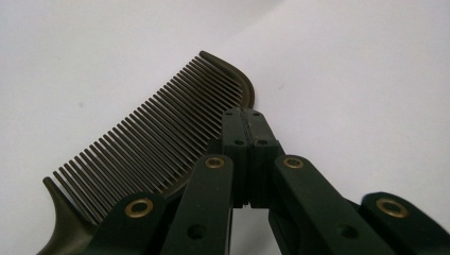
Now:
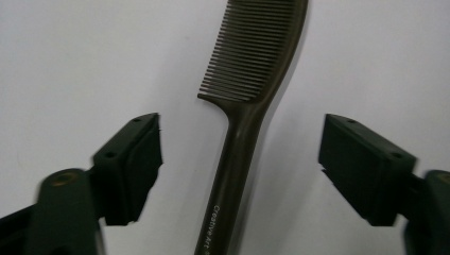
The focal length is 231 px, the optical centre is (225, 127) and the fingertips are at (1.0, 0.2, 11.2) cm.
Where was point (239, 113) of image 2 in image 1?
[68, 236]
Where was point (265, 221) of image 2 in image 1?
out of view
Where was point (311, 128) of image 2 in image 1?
out of view
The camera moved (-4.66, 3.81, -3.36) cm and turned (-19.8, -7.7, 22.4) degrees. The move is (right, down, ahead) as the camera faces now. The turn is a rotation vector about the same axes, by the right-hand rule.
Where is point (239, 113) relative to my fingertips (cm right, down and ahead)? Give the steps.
In image 1: (68, 236)
Lens distortion: small
With the camera's turn undone = (68, 236) rotated by (19.8, 7.7, -22.4) degrees = (153, 183)
Parallax in x = 153 - 239 = -86 px
Pixels from centre = 153 - 225 = -72 px
Depth = (focal length * move right - pixels from centre * move ahead) / parallax = (231 * (-4.66) - (-72) * (-3.36)) / (-86) = (-1076.46 - 241.92) / (-86) = -1318.38 / (-86) = 15.3 cm
Right of the camera = (x - centre x) * depth / focal length = (239 - 225) * 15.3 / 231 = 0.9 cm
Down from the camera = (y - centre y) * depth / focal length = (113 - 127) * 15.3 / 231 = -0.9 cm
From the fingertips = (right, down, depth) - fingertips = (0.9, -0.9, 15.3) - (1.0, 0.2, 11.2) = (-0.1, -1.1, 4.1) cm
Between the fingers? no
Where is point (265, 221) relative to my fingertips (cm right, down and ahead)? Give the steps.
In image 1: out of view, so can't triangulate
Estimated depth ~ 14.5 cm
Right of the camera = (x - centre x) * depth / focal length = (265 - 225) * 14.5 / 231 = 2.5 cm
Down from the camera = (y - centre y) * depth / focal length = (221 - 127) * 14.5 / 231 = 5.9 cm
From the fingertips = (right, down, depth) - fingertips = (2.5, 5.9, 14.5) - (1.0, 0.2, 11.2) = (1.5, 5.7, 3.3) cm
Between the fingers? no
